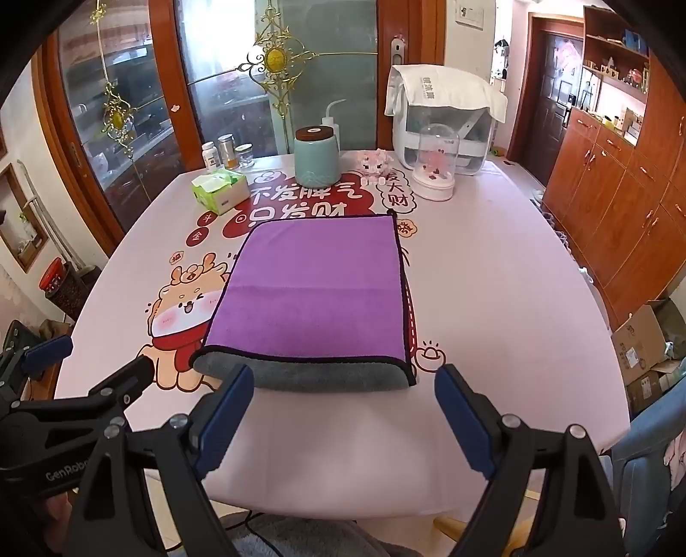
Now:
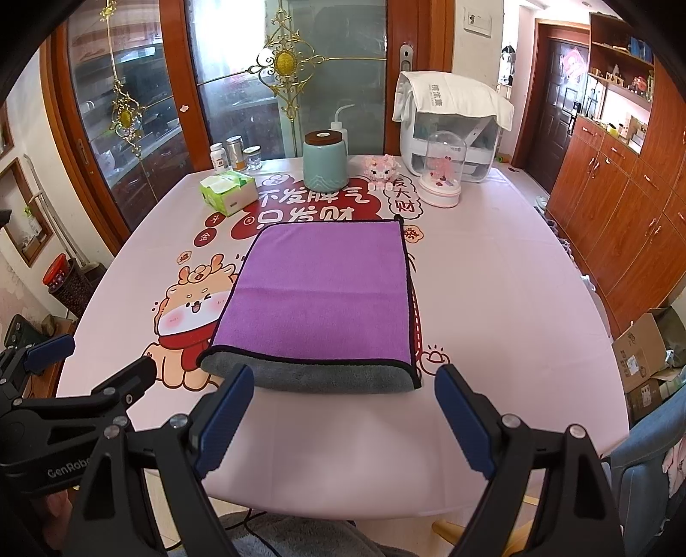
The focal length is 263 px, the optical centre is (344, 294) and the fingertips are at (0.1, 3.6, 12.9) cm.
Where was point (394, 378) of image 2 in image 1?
[388, 375]
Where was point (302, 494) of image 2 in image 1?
[301, 494]
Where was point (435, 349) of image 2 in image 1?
[431, 345]
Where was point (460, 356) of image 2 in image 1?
[455, 351]
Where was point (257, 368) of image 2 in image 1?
[249, 368]
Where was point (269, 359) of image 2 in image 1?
[261, 358]
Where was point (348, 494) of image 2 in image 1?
[347, 493]
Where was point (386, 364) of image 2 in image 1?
[379, 362]
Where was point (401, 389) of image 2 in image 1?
[397, 386]
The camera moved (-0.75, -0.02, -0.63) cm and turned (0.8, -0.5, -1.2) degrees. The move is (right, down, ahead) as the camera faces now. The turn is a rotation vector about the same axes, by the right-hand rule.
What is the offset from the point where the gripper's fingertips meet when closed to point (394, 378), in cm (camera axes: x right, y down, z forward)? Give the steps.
Same point in image 1: (388, 375)
Lens distortion: small
Without the rotation = (388, 375) rotated by (-0.8, 0.5, 1.2) degrees = (389, 380)
Shift in x = 389 - 394 = -5 px, too small to triangulate
Depth by eye ≈ 29.9 cm
Right of the camera ≈ 6.0 cm
Down from the camera ≈ 10.0 cm
Offset = (right, down, depth) - fingertips = (6.0, 10.0, 29.9) - (0.1, 3.6, 12.9) = (5.9, 6.4, 17.0) cm
Between the fingers? no
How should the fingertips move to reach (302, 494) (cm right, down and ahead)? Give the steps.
Same point in image 1: (301, 494)
Lens distortion: too large to triangulate
Depth by eye ≈ 23.2 cm
Right of the camera ≈ -4.8 cm
Down from the camera ≈ 22.7 cm
Offset = (right, down, depth) - fingertips = (-4.8, 22.7, 23.2) - (0.1, 3.6, 12.9) = (-4.9, 19.1, 10.3) cm
Between the fingers? no
